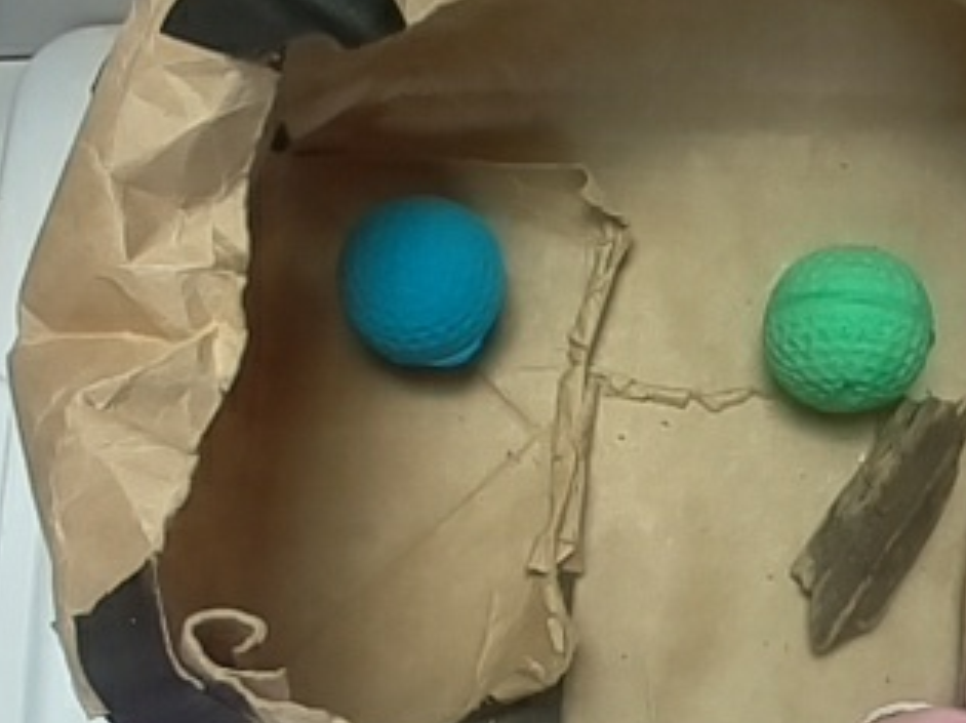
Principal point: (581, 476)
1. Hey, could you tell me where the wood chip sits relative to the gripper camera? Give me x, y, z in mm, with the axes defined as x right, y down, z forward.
(75, 10, 251)
